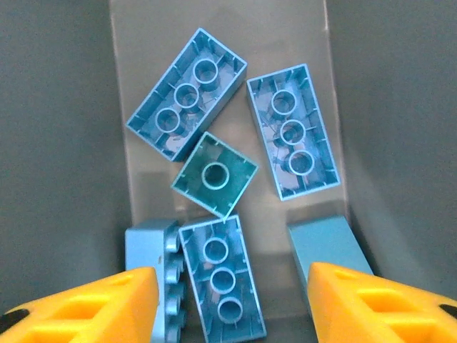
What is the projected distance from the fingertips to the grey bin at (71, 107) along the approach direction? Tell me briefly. The grey bin at (71, 107): 4.8cm.
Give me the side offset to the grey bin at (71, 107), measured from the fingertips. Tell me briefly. Something like 6.7cm left.
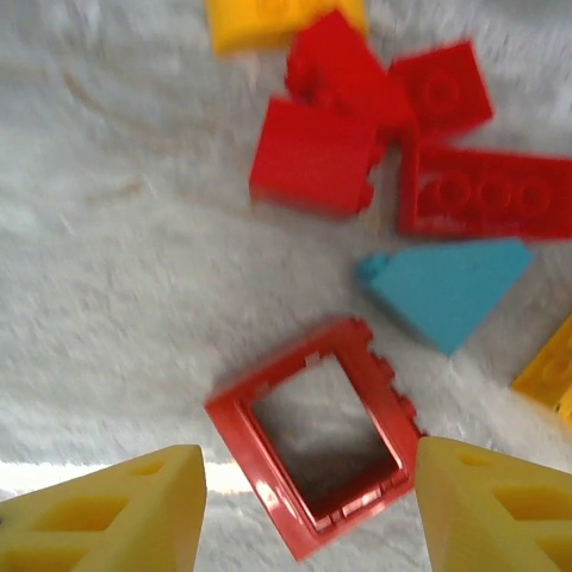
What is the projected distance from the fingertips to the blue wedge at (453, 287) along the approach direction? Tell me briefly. The blue wedge at (453, 287): 7.7cm.
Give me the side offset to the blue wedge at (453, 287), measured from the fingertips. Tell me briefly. Something like 5.1cm right.
